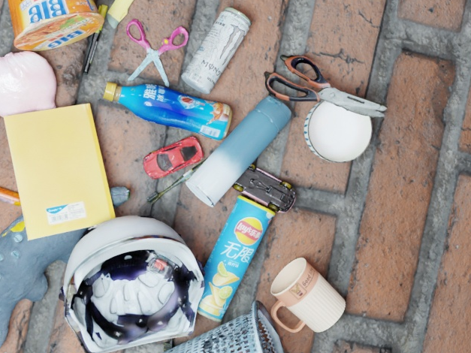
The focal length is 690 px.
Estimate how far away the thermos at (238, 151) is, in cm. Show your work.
Edge pixels: (282, 102), (196, 197)
Physical span across the view ≈ 22.0 cm
Span in pixels = √((282 − 196)² + (197 − 102)²) = 128 px
Distance = focal length × physical span ÷ span in pixels = 690 × 22.0 ÷ 128 = 118.6 cm
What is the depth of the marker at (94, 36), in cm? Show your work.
Edge pixels: (104, 4), (83, 74)
Physical span across the view ≈ 12.5 cm
Span in pixels = √((104 − 83)² + (74 − 4)²) = 73 px
Distance = focal length × physical span ÷ span in pixels = 690 × 12.5 ÷ 73 = 118.2 cm
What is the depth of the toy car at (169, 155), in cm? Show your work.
Edge pixels: (144, 170), (201, 146)
Physical span across the view ≈ 10.8 cm
Span in pixels = √((201 − 144)² + (170 − 146)²) = 62 px
Distance = focal length × physical span ÷ span in pixels = 690 × 10.8 ÷ 62 = 120.2 cm
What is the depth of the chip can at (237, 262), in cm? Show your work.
Edge pixels: (257, 203), (203, 315)
Physical span across the view ≈ 21.7 cm
Span in pixels = √((257 − 203)² + (315 − 203)²) = 124 px
Distance = focal length × physical span ÷ span in pixels = 690 × 21.7 ÷ 124 = 120.8 cm
